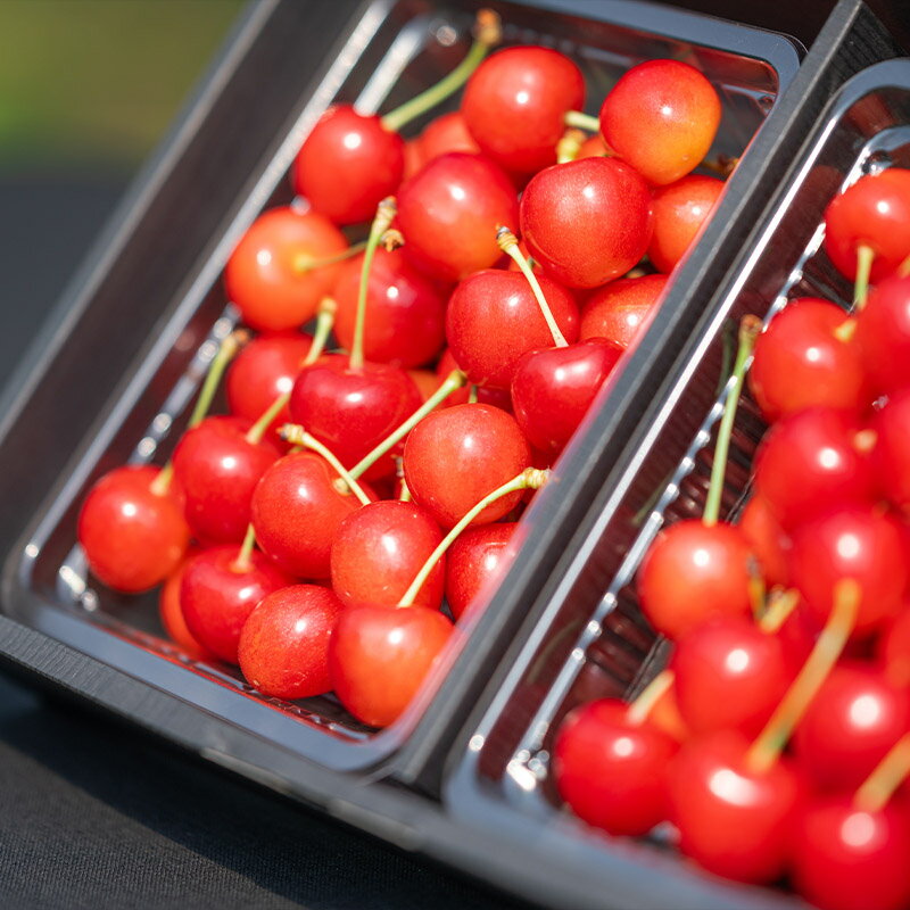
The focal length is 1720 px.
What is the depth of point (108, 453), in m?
0.38
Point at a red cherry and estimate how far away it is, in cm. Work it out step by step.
Position in the image: (733, 808)
Endpoints: (692, 741), (777, 877)
Span in the image = √((777 - 692)² + (877 - 741)²) = 160 px
Actual span ≈ 2.4 cm
Depth = focal length · actual span / span in the image = 1720 · 2.4 / 160 = 25.8 cm
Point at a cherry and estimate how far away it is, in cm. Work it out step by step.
Position in the image: (503, 323)
Endpoints: (449, 348), (570, 294)
Span in the image = √((570 - 449)² + (348 - 294)²) = 133 px
Actual span ≈ 2.5 cm
Depth = focal length · actual span / span in the image = 1720 · 2.5 / 133 = 32.3 cm
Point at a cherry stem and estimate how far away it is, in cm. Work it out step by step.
Position in the image: (727, 420)
Endpoints: (706, 524), (750, 315)
Span in the image = √((750 - 706)² + (524 - 315)²) = 214 px
Actual span ≈ 3.7 cm
Depth = focal length · actual span / span in the image = 1720 · 3.7 / 214 = 29.7 cm
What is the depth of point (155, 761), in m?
0.35
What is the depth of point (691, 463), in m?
0.30
